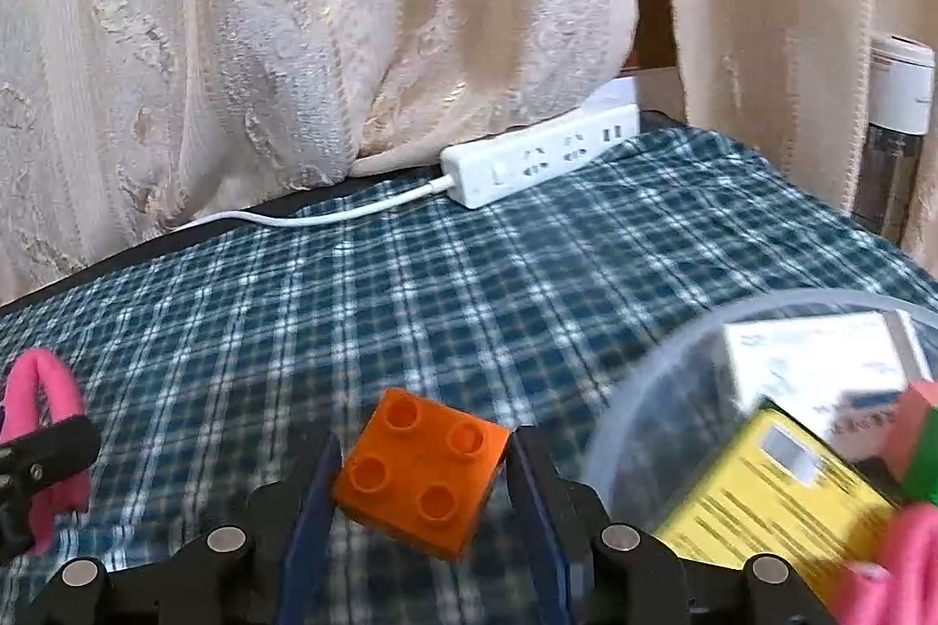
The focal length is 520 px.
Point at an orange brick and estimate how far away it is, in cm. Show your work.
Pixel: (417, 475)
Opposite edges: (356, 445), (486, 498)
Span in the image = sqrt((486 - 356)^2 + (498 - 445)^2) = 140 px
Actual span: about 3.1 cm
Distance from the camera = focal length * actual span / span in the image = 520 * 3.1 / 140 = 11.5 cm
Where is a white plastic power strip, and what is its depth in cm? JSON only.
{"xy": [487, 169], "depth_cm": 37.2}
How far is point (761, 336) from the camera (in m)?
0.169
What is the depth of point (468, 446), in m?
0.109
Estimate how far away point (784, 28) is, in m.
0.351
